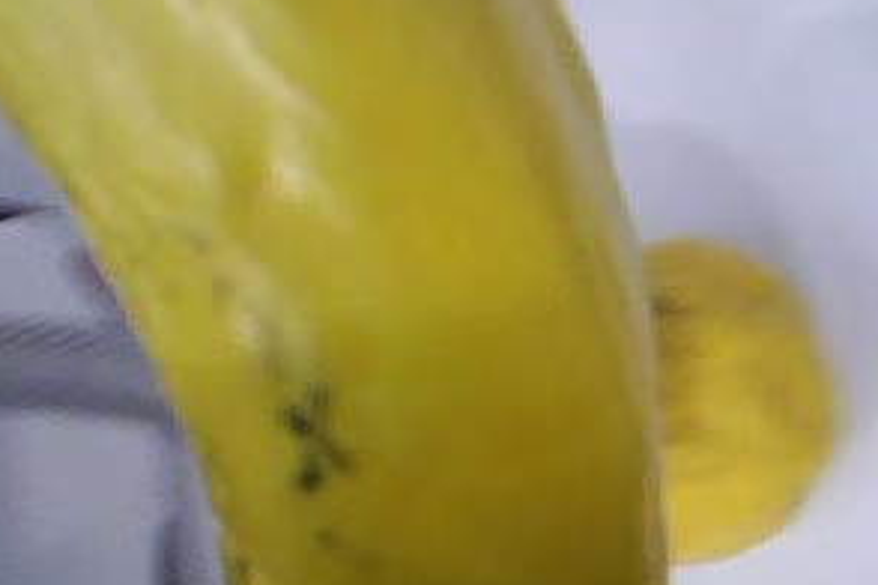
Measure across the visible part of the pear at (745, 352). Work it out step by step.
Real size: about 6.1 cm
Edge pixels: (737, 249), (761, 543)
Size in pixels = sqrt((761 - 737)^2 + (543 - 249)^2) = 295 px
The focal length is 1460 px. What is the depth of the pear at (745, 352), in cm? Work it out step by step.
Distance = focal length * real size / size in pixels = 1460 * 6.1 / 295 = 30.2 cm
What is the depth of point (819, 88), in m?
0.33
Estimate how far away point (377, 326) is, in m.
0.08
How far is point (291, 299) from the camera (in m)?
0.08
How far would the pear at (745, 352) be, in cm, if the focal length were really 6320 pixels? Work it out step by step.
Distance = focal length * real size / size in pixels = 6320 * 6.1 / 295 = 130.7 cm
